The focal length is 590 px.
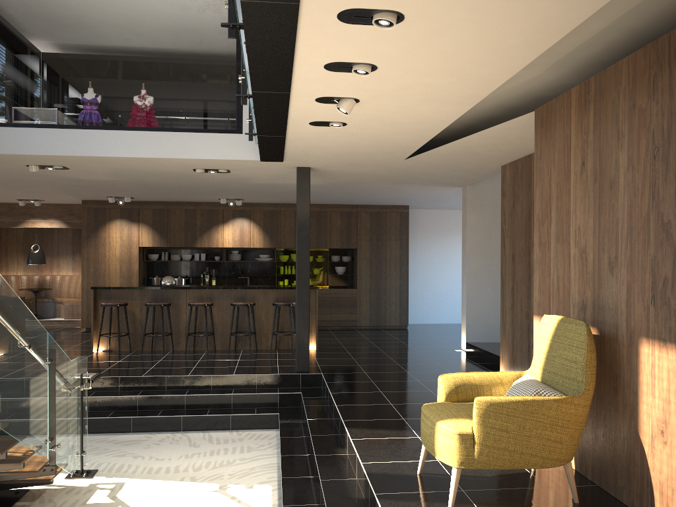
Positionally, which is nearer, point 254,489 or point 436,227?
point 254,489

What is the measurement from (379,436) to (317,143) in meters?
3.05

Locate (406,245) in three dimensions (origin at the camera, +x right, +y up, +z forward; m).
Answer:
(1.50, 0.36, 12.83)

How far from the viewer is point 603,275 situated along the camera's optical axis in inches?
148

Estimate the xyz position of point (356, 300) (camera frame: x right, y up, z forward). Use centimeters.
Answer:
(41, -85, 1272)

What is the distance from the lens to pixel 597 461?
3806mm

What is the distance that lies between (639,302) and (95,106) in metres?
27.4

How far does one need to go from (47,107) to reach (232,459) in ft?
91.5

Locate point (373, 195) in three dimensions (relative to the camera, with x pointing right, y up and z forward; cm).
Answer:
(66, 124, 1100)

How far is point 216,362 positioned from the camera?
8343 millimetres

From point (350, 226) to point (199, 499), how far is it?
27.5 ft

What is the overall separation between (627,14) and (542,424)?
2.59m

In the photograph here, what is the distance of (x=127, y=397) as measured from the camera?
7045 mm

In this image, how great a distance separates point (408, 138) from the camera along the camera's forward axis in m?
5.92

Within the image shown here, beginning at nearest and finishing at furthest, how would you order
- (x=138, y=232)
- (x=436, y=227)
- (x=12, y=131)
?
(x=12, y=131) < (x=138, y=232) < (x=436, y=227)

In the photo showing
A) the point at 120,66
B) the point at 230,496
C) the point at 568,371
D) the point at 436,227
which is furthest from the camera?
the point at 120,66

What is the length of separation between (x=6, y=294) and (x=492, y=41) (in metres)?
3.52

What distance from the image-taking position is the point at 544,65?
4.64 meters

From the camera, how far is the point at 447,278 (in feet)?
45.4

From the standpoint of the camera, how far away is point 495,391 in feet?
13.2

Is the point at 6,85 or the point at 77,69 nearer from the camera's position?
the point at 6,85

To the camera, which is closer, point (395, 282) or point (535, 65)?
point (535, 65)

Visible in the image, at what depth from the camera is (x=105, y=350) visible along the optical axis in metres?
9.35
